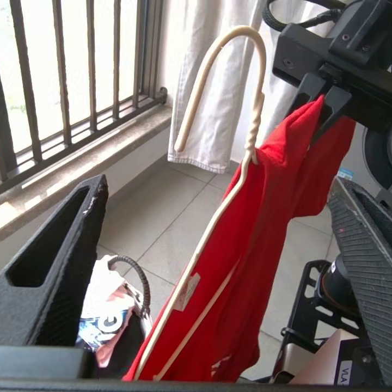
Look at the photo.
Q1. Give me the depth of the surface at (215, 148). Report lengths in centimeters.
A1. Its depth is about 98.2 centimeters.

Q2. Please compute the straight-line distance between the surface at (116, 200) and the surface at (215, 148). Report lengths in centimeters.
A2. roughly 60.2 centimeters

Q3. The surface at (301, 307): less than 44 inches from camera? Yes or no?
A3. Yes

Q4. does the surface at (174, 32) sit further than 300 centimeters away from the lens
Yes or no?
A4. No

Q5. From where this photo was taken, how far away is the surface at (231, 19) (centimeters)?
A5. That's 86.1 centimeters.

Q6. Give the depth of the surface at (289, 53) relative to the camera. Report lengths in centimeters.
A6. Its depth is about 29.0 centimeters.

